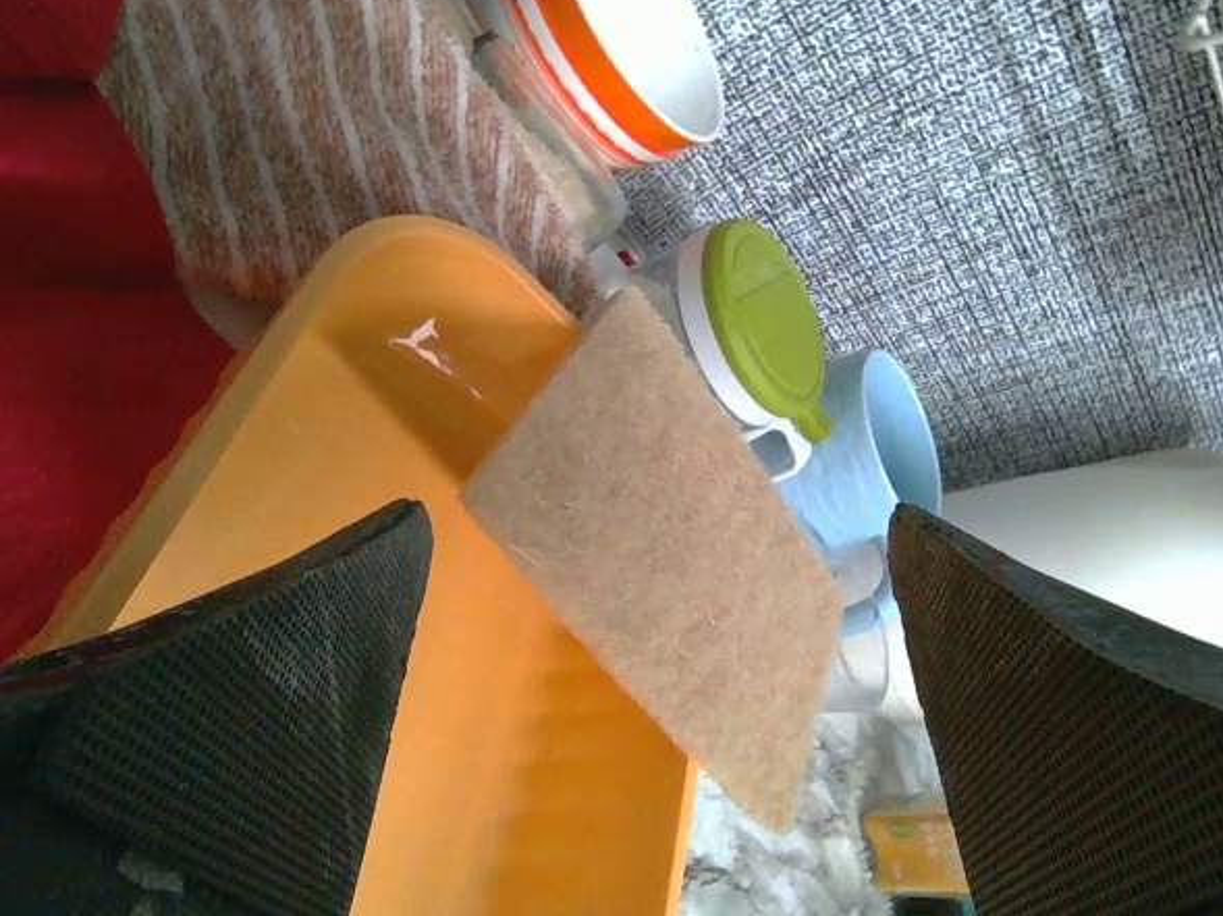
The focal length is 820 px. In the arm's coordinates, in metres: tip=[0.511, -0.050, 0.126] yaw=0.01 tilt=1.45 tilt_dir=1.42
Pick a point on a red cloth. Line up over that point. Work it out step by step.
Red cloth: pixel (109, 356)
Going straight down, the gripper lands at: (449, 572)
Offset right in the picture ≈ -0.060 m
Offset up in the picture ≈ 0.051 m
Picture right, in the arm's axes = (cos(yaw), sin(yaw)) = (cos(0.01), sin(0.01)) = (1.000, 0.010)
Picture up, in the arm's axes = (-sin(yaw), cos(yaw)) = (-0.010, 1.000)
Move = offset right * picture right + offset up * picture up = -0.060 * (1.000, 0.010) + 0.051 * (-0.010, 1.000) = (-0.061, 0.050) m
New position = tip + move = (0.511, -0.050) + (-0.061, 0.050) = (0.450, 0.000) m
Length of the move = sqrt((-0.061)^2 + 0.050^2) = 0.079 m
Already lined up (within 0.02 m)? 0.079 >= 0.02, so no
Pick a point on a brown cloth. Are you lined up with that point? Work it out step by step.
Brown cloth: pixel (626, 491)
Going straight down, the gripper lands at: (449, 572)
Offset right in the picture ≈ 0.052 m
Offset up in the picture ≈ 0.036 m
Picture right, in the arm's axes = (cos(yaw), sin(yaw)) = (cos(0.01), sin(0.01)) = (1.000, 0.010)
Picture up, in the arm's axes = (-sin(yaw), cos(yaw)) = (-0.010, 1.000)
Move = offset right * picture right + offset up * picture up = 0.052 * (1.000, 0.010) + 0.036 * (-0.010, 1.000) = (0.052, 0.037) m
New position = tip + move = (0.511, -0.050) + (0.052, 0.037) = (0.563, -0.013) m
Length of the move = sqrt(0.052^2 + 0.037^2) = 0.064 m
Lined up (within 0.02 m)? 0.064 >= 0.02, so no
